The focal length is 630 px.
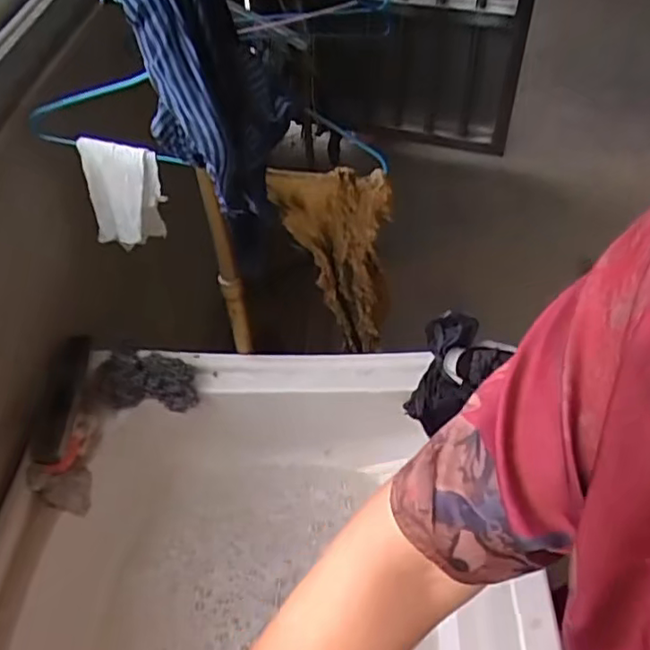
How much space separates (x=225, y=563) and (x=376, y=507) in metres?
0.502

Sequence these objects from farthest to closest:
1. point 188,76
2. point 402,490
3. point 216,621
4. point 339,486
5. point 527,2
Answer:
point 527,2 > point 339,486 > point 216,621 > point 188,76 > point 402,490

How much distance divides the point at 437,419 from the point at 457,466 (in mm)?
467

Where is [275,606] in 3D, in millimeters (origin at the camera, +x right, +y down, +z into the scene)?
(-61, 346, 772)

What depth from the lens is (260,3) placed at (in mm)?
1269

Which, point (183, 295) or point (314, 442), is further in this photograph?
point (183, 295)

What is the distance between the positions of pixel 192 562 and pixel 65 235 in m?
0.526

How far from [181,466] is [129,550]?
4.67 inches

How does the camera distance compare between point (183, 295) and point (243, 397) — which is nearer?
point (243, 397)

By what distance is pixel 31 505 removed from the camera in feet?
2.325

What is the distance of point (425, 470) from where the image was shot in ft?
1.136

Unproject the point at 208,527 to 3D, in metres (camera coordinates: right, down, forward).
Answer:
(-0.153, 0.265, 0.822)

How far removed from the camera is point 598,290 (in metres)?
0.260

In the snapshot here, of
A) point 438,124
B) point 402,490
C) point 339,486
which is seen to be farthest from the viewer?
point 438,124

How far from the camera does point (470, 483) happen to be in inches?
12.50

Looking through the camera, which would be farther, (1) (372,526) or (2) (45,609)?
(2) (45,609)

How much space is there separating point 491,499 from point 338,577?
0.110m

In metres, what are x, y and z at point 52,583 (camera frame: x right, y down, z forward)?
(-0.303, 0.288, 0.699)

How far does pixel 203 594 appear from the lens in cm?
78.0

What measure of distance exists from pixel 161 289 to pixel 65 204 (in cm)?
22.5

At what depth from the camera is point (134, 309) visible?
1.119 metres

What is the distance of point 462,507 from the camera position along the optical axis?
32.4 centimetres

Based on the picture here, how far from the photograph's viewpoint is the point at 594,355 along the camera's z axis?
0.259 meters
